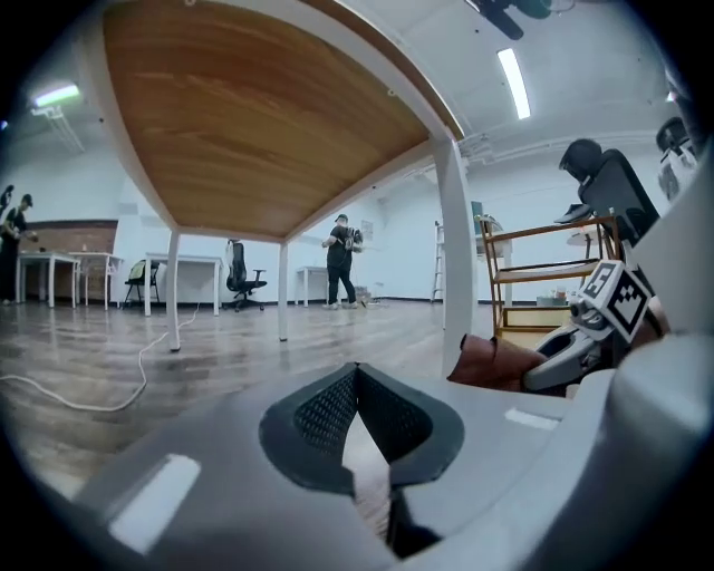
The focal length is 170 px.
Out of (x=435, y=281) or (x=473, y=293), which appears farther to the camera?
(x=435, y=281)

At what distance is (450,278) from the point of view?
28.5 cm

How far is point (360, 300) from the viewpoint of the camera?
387.0 cm

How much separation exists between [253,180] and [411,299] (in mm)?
4189

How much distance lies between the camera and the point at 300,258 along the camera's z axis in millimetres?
3399

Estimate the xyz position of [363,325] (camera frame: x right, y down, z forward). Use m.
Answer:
(0.076, 0.415, 1.596)

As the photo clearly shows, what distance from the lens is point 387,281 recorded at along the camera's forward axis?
4.768 metres

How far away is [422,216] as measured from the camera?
390.9 cm

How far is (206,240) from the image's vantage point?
2232 millimetres

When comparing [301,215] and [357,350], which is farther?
[357,350]

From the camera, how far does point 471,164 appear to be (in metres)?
2.873

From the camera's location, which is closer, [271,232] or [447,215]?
[447,215]

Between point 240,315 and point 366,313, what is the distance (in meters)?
1.691

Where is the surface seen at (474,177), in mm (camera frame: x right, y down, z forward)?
(2611, -2291, 2871)

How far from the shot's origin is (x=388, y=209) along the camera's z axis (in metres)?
4.724

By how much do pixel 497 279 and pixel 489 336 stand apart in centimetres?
56.5

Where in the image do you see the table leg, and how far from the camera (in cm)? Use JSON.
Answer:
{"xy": [453, 255], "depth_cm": 28.0}

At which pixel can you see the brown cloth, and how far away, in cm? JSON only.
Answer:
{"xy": [498, 361], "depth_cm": 16.1}

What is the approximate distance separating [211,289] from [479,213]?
3708 mm
